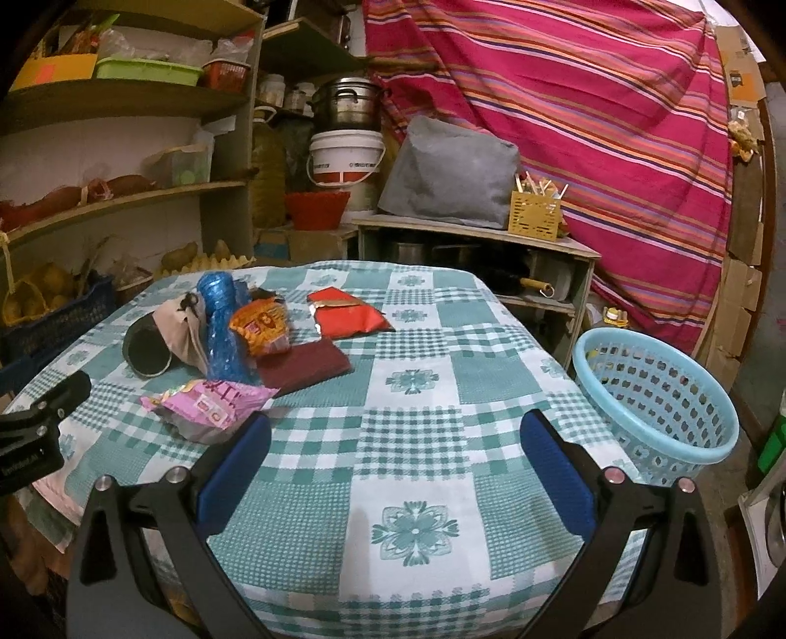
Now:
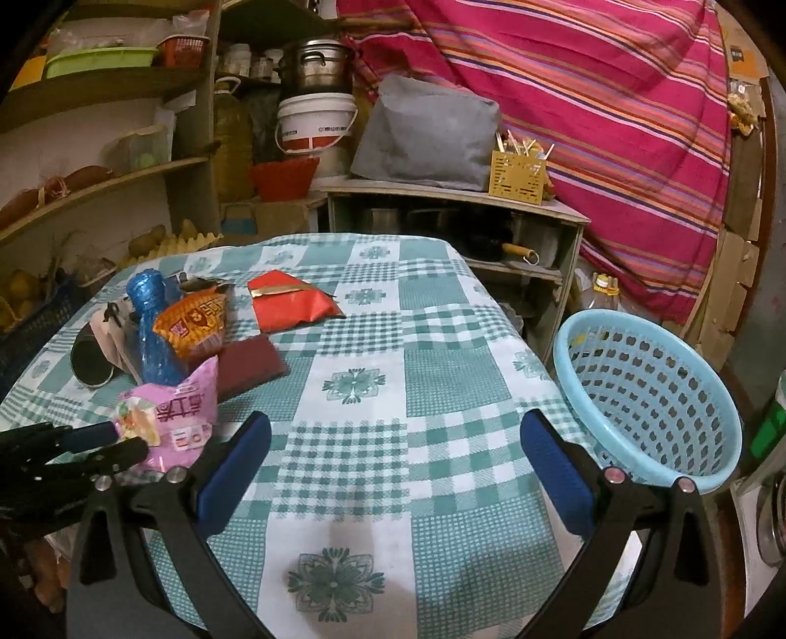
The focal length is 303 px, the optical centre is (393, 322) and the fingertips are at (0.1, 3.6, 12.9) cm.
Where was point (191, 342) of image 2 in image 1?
[264, 340]
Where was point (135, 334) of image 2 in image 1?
[206, 329]
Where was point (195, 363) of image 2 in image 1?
[266, 359]
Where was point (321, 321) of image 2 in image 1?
[374, 333]
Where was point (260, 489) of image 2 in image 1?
[340, 458]
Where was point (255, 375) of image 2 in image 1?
[325, 371]
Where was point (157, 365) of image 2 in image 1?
[224, 361]
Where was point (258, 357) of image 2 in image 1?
[326, 356]
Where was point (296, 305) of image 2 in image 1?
[354, 317]
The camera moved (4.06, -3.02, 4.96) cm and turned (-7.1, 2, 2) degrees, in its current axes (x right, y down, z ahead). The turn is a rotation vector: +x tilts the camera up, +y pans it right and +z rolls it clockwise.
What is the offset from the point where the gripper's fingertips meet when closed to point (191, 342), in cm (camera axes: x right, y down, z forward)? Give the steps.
Match in image 1: (264, 340)
Lens distortion: too large to triangulate
Depth ≈ 21.4 cm
Right of the camera ≈ -17.2 cm
Down from the camera ≈ 1.7 cm
Offset = (right, down, depth) − fingertips = (-17.2, 1.7, 21.4) − (0.1, 3.6, 12.9) = (-17.3, -1.9, 8.5) cm
Between the fingers? no
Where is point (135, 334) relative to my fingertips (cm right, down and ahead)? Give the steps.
Match in image 1: (206, 329)
Lens distortion: too large to triangulate
Depth ≈ 19.0 cm
Right of the camera ≈ -22.3 cm
Down from the camera ≈ 1.0 cm
Offset = (right, down, depth) − fingertips = (-22.3, 1.0, 19.0) − (0.1, 3.6, 12.9) = (-22.4, -2.6, 6.1) cm
Between the fingers? no
